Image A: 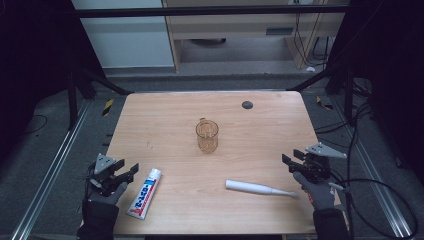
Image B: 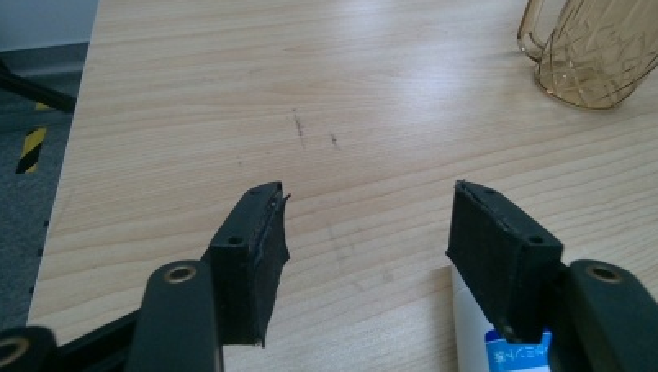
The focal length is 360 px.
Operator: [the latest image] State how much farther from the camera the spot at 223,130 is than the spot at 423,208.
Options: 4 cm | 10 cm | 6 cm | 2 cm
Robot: 4 cm
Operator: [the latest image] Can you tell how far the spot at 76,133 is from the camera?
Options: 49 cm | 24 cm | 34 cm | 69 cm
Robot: 24 cm
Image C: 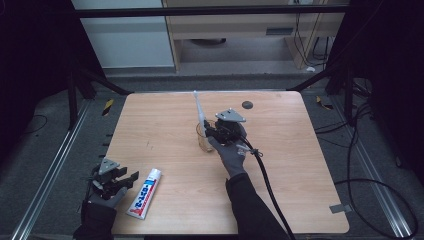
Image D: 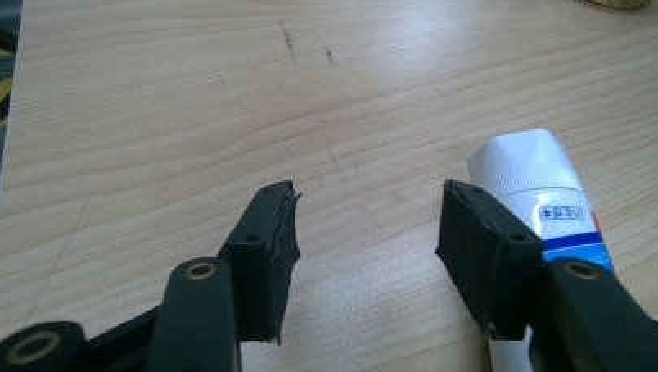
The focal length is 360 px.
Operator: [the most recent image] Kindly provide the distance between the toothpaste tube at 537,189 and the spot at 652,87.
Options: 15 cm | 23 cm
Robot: 15 cm
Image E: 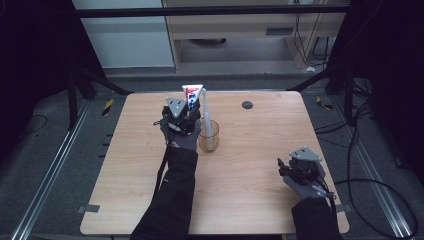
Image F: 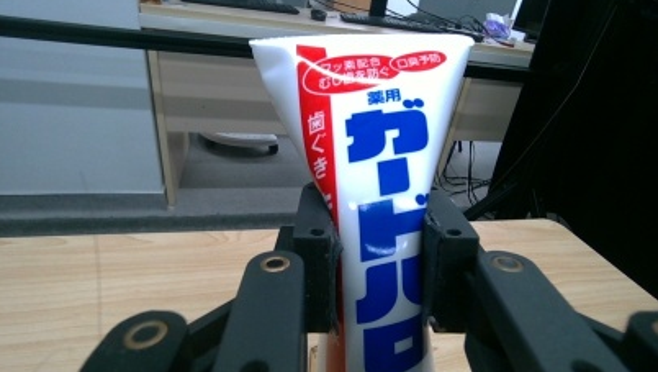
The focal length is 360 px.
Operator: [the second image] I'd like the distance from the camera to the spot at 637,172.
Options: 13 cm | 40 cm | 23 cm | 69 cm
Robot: 23 cm
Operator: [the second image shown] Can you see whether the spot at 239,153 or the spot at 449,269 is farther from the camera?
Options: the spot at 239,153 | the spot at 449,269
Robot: the spot at 239,153
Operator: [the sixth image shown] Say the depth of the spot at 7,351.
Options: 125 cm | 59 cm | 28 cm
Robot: 28 cm
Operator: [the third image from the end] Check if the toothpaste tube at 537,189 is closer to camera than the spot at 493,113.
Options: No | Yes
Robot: Yes
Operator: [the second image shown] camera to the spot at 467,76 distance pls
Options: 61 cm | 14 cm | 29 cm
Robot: 29 cm
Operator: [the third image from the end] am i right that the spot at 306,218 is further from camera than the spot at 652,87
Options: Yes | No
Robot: No
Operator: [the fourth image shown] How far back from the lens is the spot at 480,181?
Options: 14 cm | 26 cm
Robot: 14 cm
